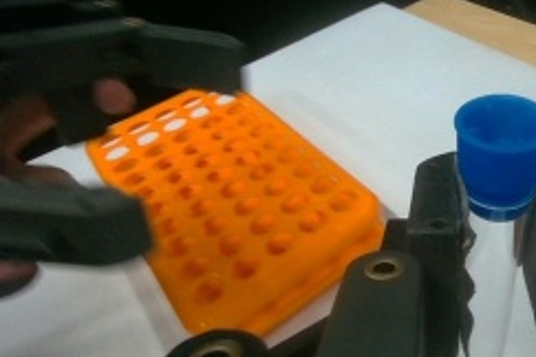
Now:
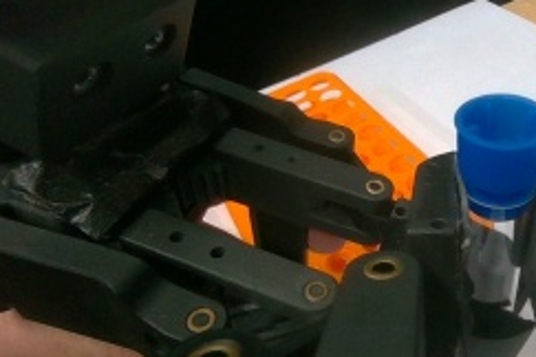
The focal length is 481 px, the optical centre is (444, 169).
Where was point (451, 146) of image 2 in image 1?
[349, 140]
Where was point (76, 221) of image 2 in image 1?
out of view
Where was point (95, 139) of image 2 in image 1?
out of view
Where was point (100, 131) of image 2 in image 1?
out of view
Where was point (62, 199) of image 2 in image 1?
out of view
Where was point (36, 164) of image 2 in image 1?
out of view
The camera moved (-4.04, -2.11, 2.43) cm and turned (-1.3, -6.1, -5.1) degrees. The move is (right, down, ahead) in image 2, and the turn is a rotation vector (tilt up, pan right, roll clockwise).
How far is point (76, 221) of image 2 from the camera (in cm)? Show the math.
In image 1: out of view, so can't triangulate
Depth by eye ≈ 10.3 cm
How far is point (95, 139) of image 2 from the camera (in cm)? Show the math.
In image 1: out of view, so can't triangulate
Depth by eye ≈ 11.8 cm
